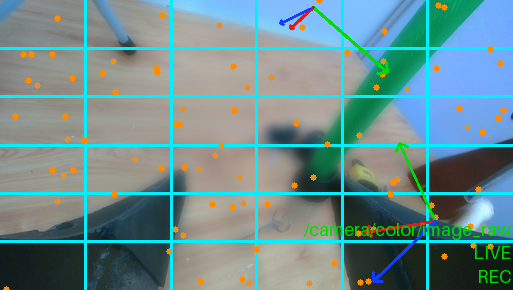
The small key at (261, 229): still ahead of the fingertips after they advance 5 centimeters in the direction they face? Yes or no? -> No
